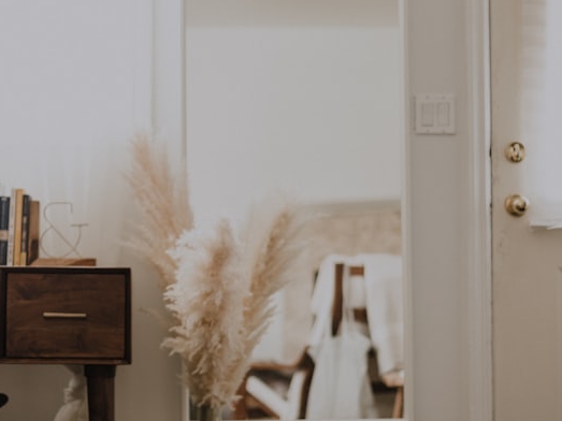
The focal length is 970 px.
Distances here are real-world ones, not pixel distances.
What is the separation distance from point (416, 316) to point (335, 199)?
0.40 m

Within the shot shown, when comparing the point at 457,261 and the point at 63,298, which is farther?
the point at 457,261

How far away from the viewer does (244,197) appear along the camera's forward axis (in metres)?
2.68

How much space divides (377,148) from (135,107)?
2.23 feet

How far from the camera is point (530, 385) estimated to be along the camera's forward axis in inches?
106

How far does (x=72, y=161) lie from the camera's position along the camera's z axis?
2619mm

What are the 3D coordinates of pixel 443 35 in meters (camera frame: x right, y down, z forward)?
(0.45, -0.49, 2.78)

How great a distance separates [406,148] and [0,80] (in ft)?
3.72

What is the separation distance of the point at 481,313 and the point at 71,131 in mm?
1230

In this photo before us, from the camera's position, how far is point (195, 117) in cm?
268

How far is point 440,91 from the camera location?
2764mm

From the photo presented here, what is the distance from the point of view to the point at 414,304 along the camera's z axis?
272cm

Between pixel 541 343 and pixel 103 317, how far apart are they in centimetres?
124

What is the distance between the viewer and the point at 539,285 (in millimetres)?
2728

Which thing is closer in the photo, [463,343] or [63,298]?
[63,298]

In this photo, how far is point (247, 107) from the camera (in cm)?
270

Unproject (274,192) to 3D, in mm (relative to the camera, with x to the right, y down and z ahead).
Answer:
(-17, -45, 2483)

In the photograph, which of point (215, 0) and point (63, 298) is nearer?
point (63, 298)

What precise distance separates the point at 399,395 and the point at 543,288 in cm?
50

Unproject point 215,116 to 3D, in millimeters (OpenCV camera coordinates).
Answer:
(-182, -260, 2690)

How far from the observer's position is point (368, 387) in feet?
8.78
